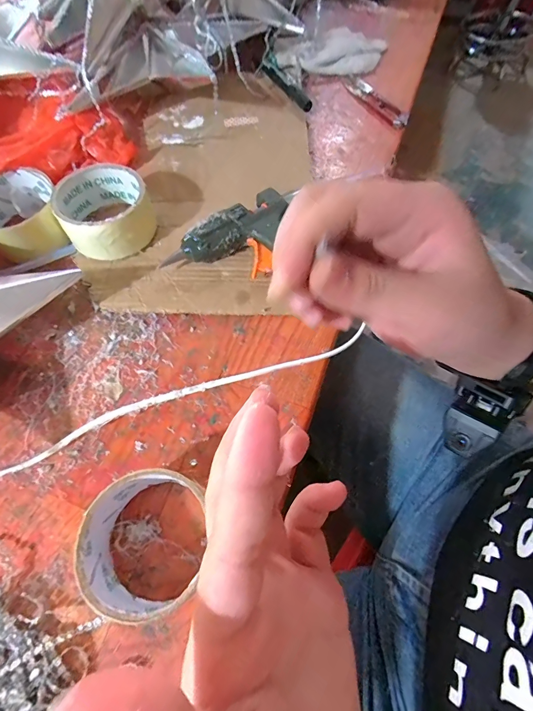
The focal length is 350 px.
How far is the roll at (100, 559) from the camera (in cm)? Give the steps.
Opposite edges: (138, 470), (138, 623)
Physical span parallel to the image plane ~ 9.9 cm
Span in pixels = 623 - 470 = 153 px
Depth = focal length * physical span / span in pixels = 350 * 9.9 / 153 = 22.6 cm
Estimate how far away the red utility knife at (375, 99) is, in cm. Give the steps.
Opposite edges: (343, 78), (406, 125)
Physical span parallel to the image plane ~ 9.8 cm
Span in pixels = sqrt((406 - 343)**2 + (125 - 78)**2) = 79 px
Depth = focal length * physical span / span in pixels = 350 * 9.8 / 79 = 43.4 cm
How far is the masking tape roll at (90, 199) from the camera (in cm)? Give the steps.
Opposite edges: (52, 212), (155, 212)
Physical span parallel to the image plane ~ 9.9 cm
Span in pixels = 155 - 52 = 103 px
Depth = focal length * physical span / span in pixels = 350 * 9.9 / 103 = 33.6 cm
